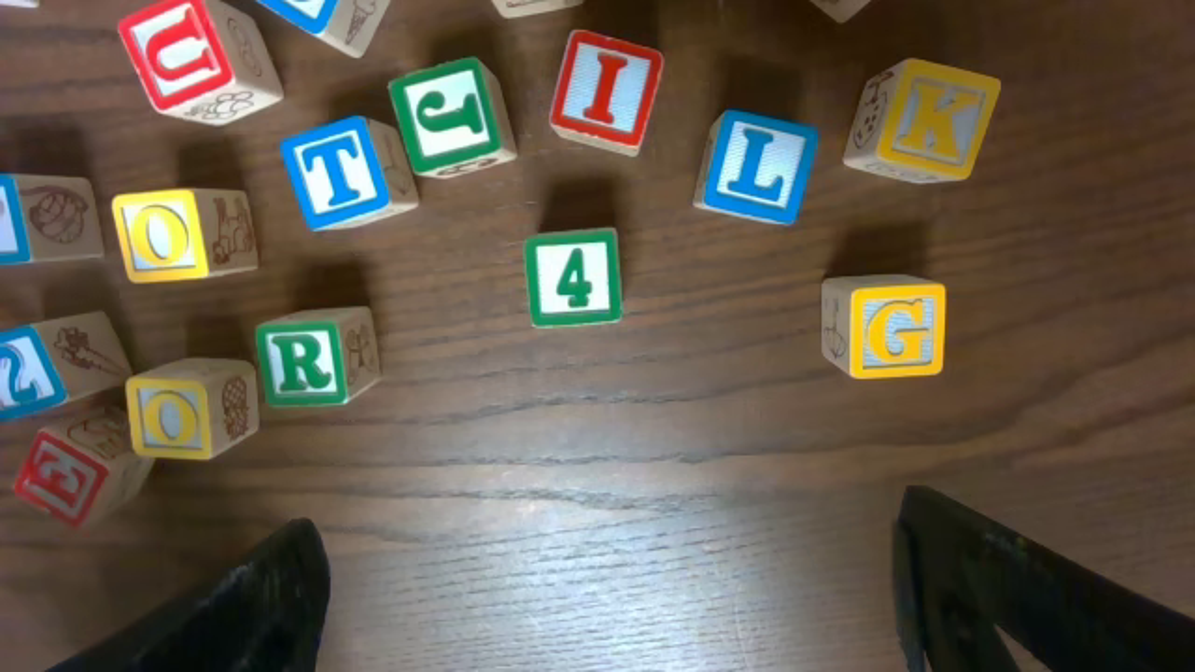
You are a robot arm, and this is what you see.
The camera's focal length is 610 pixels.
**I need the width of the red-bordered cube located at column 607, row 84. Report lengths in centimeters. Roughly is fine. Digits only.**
3

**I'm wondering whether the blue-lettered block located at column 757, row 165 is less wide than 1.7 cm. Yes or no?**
No.

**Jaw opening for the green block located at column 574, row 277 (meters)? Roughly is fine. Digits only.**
0.03

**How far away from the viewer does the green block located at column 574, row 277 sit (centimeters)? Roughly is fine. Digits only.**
20

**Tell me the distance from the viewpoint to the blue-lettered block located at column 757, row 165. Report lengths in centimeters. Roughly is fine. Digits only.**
19

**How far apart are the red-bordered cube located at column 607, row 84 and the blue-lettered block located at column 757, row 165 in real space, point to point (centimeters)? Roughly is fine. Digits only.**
5

